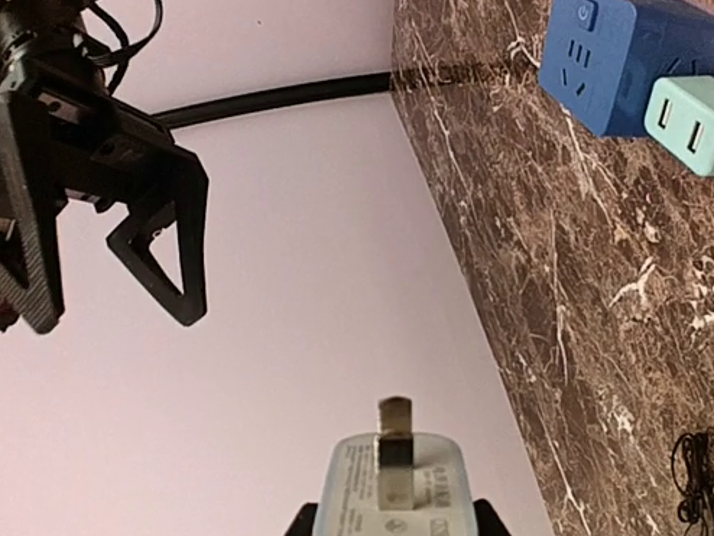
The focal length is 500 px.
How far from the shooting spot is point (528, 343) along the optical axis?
0.511 metres

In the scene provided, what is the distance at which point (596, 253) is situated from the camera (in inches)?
13.85

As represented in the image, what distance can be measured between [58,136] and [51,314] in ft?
0.305

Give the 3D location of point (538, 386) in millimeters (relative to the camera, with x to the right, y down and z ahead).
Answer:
(195, 129, 503)

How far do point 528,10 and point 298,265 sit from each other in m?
0.509

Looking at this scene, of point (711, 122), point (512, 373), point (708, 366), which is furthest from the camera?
point (512, 373)

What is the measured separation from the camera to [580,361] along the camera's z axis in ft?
1.331

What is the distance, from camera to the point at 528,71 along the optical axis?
390 millimetres

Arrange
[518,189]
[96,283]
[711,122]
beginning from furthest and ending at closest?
[96,283] → [518,189] → [711,122]

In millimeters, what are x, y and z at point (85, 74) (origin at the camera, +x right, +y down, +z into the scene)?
(-127, -89, 195)

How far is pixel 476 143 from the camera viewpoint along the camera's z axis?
54.7 cm

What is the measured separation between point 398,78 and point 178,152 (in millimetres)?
669

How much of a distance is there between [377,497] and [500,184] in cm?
46.6

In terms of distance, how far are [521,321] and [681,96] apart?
0.397 meters

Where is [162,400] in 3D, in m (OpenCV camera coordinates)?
(-0.276, 0.188, 0.651)

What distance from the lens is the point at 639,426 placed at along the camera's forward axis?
1.057ft

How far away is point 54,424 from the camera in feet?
2.048

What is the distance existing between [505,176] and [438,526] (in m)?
0.461

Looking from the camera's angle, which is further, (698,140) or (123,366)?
(123,366)

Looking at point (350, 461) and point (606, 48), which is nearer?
point (350, 461)

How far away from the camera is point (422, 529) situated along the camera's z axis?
7.3cm

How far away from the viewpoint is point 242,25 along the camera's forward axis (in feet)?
2.652

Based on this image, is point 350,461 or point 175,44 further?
point 175,44
